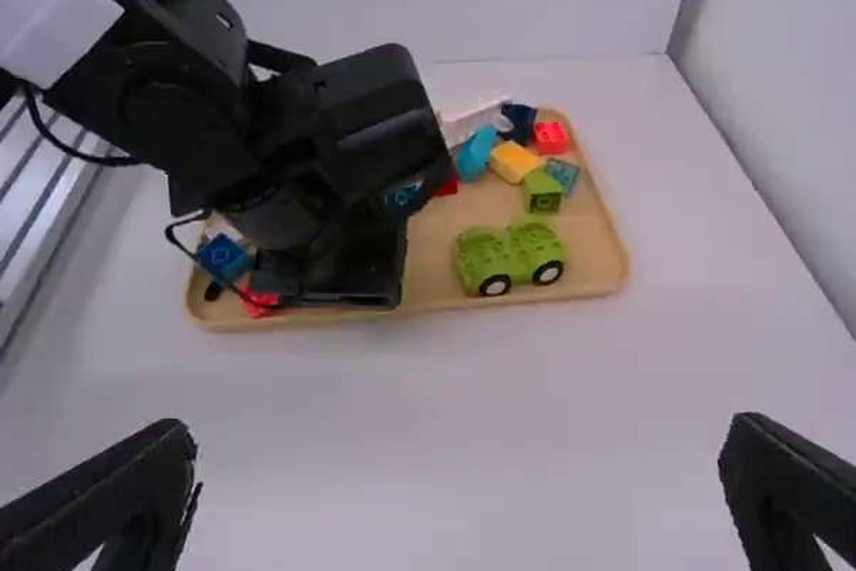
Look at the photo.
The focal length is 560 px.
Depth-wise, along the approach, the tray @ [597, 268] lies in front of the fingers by 36.9 centimetres.
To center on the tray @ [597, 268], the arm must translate right.
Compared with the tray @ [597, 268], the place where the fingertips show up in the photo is lower.
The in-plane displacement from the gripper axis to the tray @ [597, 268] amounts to 12.2 centimetres to the right and 16.5 centimetres down.
